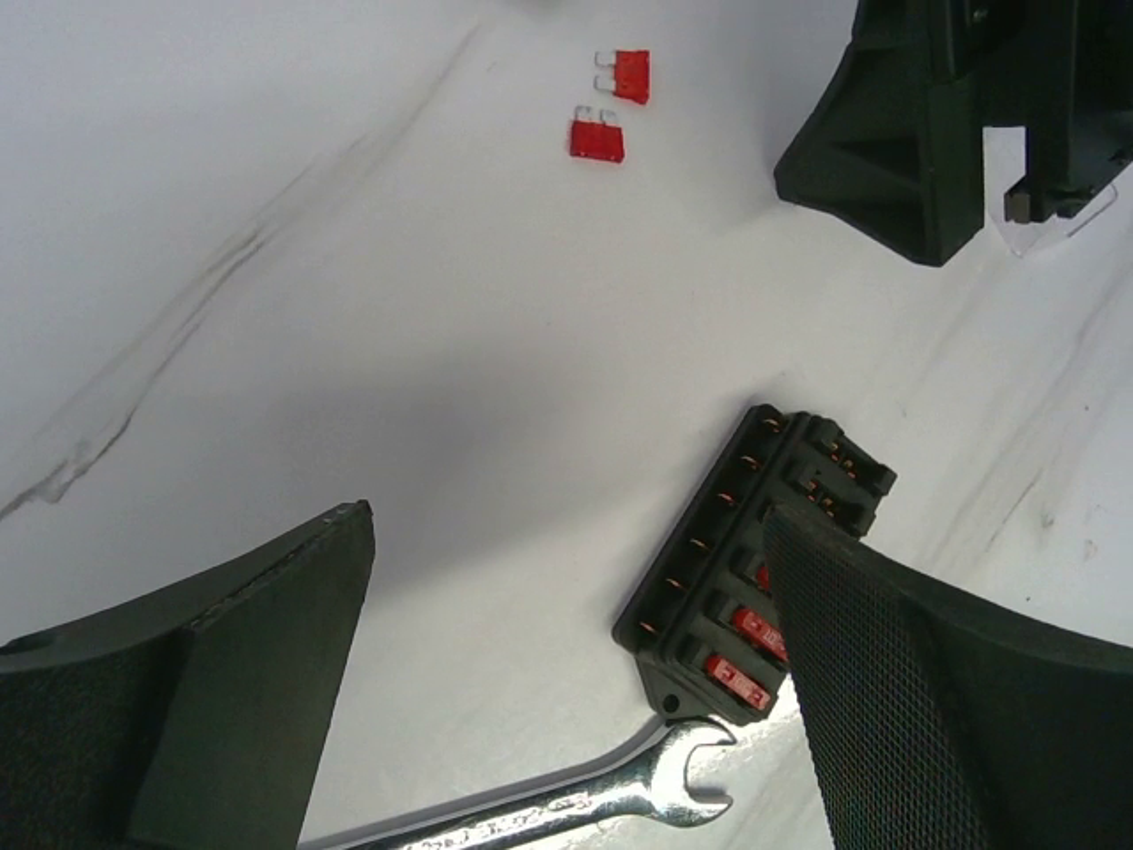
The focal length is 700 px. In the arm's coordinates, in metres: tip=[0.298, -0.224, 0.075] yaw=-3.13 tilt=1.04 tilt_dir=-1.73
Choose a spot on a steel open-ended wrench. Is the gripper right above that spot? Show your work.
Steel open-ended wrench: pixel (585, 797)
Spot straight below the gripper: (486, 516)
Error right in the picture ≈ 0.030 m
Error up in the picture ≈ -0.084 m
Picture right, in the arm's axes = (cos(yaw), sin(yaw)) = (cos(-3.13), sin(-3.13)) = (-1.000, -0.012)
Picture up, in the arm's axes = (-sin(yaw), cos(yaw)) = (0.012, -1.000)
Move = error right × picture right + error up × picture up = 0.030 × (-1.000, -0.012) + (-0.084) × (0.012, -1.000) = (-0.031, 0.084) m
Goal = tip + move = (0.298, -0.224) + (-0.031, 0.084) = (0.267, -0.140) m
Distance to move = √((-0.031)² + 0.084²) = 0.090 m
Lined up (within 0.02 m)? 0.090 ≥ 0.02, so no
